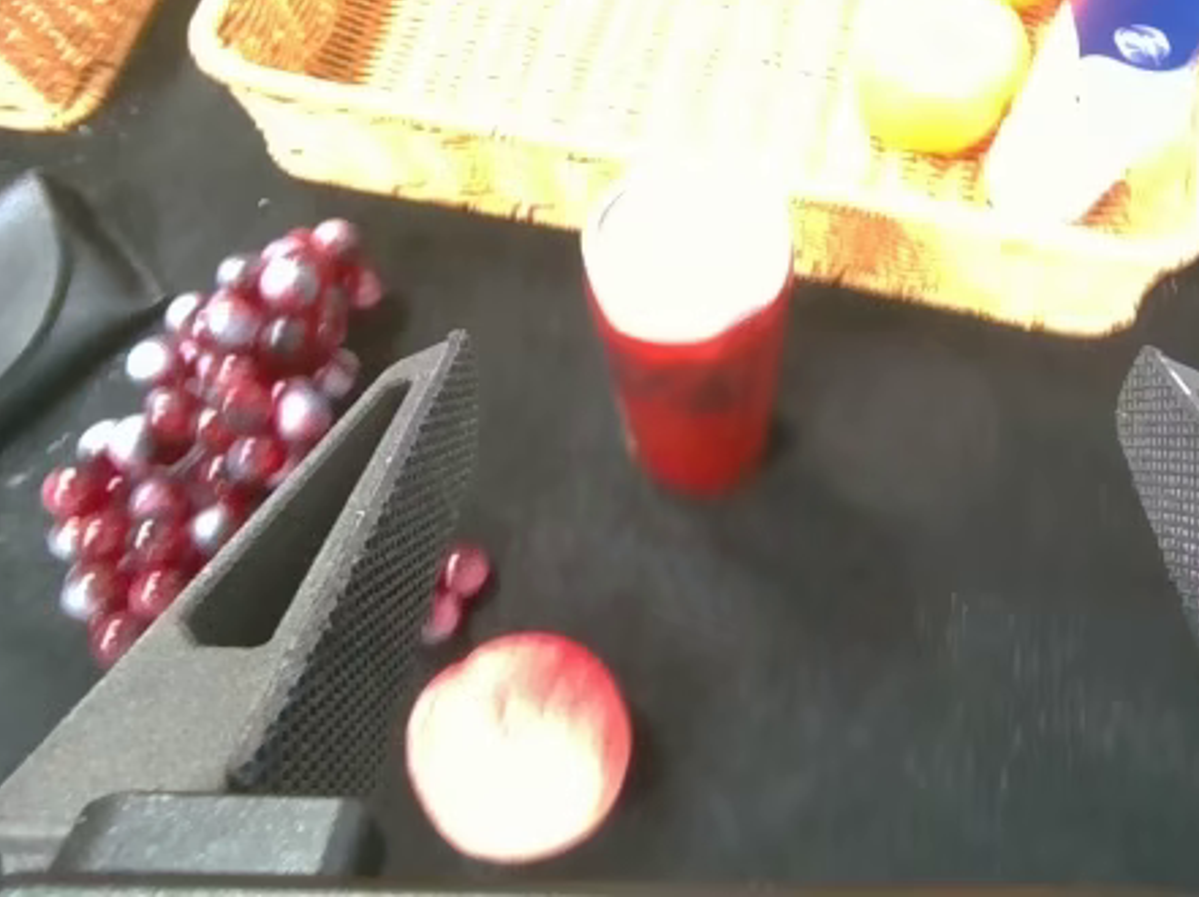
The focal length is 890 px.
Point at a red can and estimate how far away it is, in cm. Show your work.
Location: (689, 235)
Opposite edges: (602, 331), (784, 331)
Apparent span = 784 - 602 = 182 px
True span: about 5.0 cm
Distance from the camera = focal length * true span / apparent span = 890 * 5.0 / 182 = 24.5 cm
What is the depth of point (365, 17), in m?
0.426
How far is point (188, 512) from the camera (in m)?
0.309
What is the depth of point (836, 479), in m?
0.353
